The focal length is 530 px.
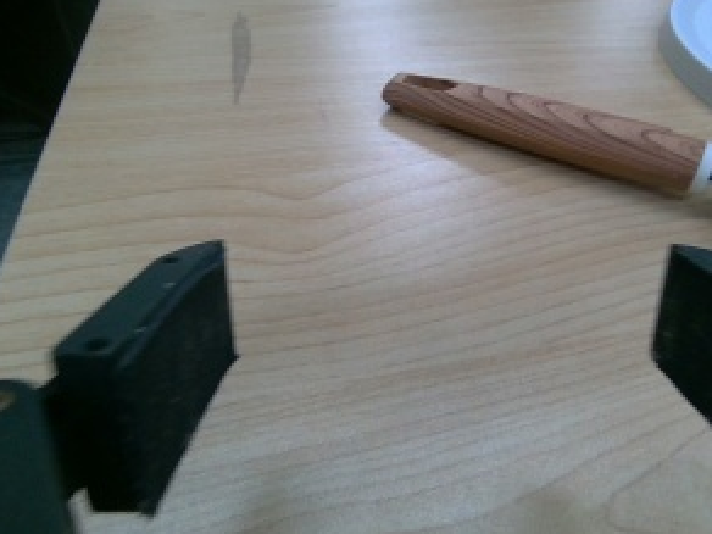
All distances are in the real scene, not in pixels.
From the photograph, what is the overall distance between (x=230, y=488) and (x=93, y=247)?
0.09 meters

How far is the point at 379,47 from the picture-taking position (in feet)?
0.84

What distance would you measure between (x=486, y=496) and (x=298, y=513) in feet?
0.14

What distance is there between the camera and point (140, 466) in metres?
0.07

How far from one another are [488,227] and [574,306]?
0.04m

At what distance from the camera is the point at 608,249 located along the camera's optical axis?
16.3cm

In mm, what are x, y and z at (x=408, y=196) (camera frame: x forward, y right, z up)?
(182, 18, 24)

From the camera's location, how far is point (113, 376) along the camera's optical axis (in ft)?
0.21

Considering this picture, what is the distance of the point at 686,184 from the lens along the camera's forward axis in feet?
0.55

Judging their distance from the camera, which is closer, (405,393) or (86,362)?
(86,362)

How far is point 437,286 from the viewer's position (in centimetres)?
15.5

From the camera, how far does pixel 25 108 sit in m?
1.10

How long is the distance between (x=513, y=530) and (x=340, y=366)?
0.06 metres

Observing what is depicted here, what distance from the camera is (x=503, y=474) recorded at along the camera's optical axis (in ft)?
0.39

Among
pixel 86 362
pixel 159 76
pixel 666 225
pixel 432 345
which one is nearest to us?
pixel 86 362

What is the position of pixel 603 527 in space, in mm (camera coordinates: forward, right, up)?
(110, 53, -56)

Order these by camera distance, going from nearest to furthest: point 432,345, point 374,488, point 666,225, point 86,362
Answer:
point 86,362, point 374,488, point 432,345, point 666,225

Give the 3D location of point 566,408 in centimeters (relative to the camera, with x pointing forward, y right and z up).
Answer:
(12.8, 5.2, -3.5)

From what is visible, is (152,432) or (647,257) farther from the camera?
(647,257)

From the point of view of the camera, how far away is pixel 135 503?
0.229ft

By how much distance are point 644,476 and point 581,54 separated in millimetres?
207

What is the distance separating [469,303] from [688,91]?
0.17 m

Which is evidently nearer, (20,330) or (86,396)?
(86,396)
